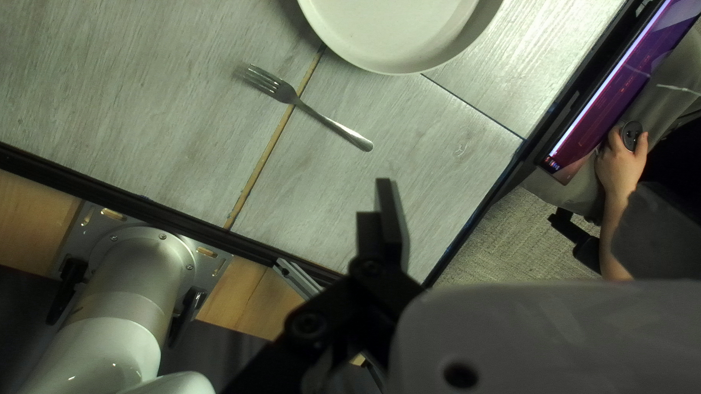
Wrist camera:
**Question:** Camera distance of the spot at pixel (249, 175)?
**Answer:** Its depth is about 19.6 inches.

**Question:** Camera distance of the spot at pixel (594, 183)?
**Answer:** Its depth is about 36.2 inches.

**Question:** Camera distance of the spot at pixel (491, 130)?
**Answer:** Its depth is about 21.1 inches.

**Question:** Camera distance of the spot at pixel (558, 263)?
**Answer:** Its depth is about 66.3 inches.

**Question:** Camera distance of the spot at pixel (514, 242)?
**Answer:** Its depth is about 62.8 inches.

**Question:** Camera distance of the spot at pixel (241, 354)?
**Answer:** Its depth is about 22.0 inches.

